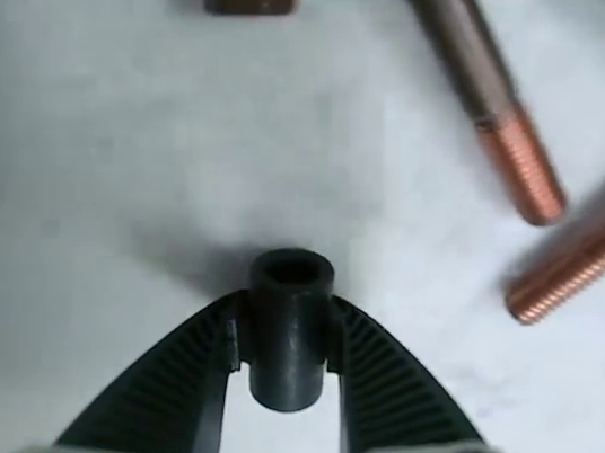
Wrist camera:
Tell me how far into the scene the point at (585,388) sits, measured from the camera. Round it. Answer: 0.15 meters.
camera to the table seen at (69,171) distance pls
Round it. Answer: 0.12 meters.
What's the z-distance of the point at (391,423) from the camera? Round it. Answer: 0.09 meters.
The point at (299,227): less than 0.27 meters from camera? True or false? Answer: True.
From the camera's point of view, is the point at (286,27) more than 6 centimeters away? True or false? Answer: True.
